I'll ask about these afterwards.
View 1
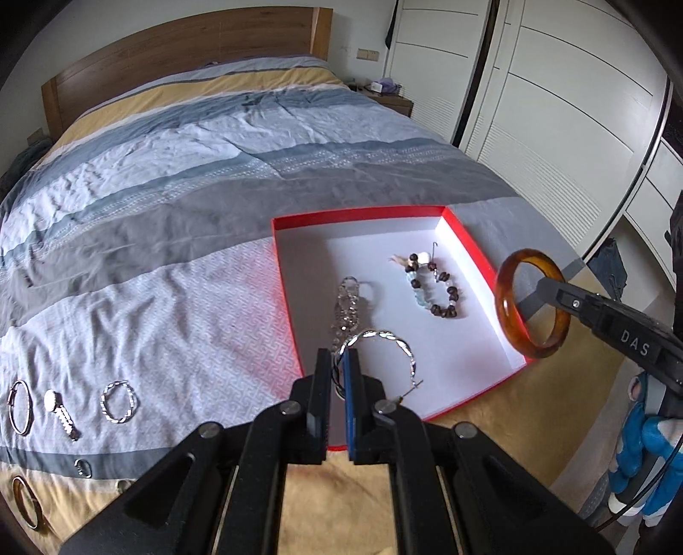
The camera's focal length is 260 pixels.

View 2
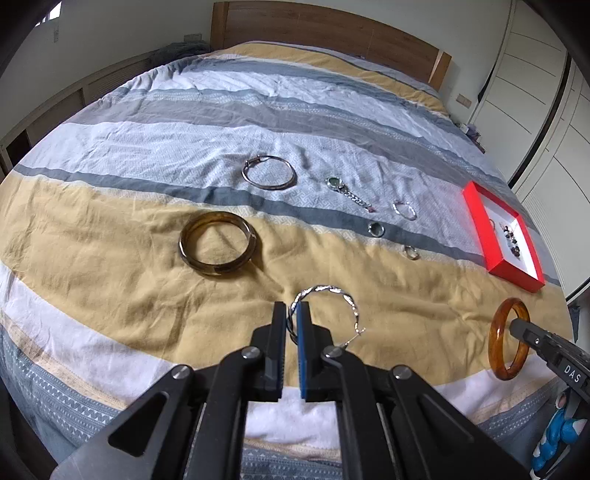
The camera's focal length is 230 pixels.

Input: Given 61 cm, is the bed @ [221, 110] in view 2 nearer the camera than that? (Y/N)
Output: Y.
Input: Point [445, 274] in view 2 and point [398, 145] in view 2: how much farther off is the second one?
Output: 20.2 cm.
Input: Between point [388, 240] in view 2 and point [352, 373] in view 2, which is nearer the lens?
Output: Point [352, 373] in view 2.
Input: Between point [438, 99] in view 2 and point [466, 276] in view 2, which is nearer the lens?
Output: Point [466, 276] in view 2.
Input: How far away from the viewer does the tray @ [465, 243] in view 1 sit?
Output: 26.8 cm.
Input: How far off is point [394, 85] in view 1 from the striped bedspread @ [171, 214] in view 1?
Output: 172.2 cm.
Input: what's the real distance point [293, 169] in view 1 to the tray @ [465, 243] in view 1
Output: 28.1 cm.
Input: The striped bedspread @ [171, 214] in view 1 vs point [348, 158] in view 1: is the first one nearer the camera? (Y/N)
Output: Y.
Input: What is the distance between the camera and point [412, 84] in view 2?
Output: 105.1 cm.
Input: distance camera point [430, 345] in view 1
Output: 22.5 cm.
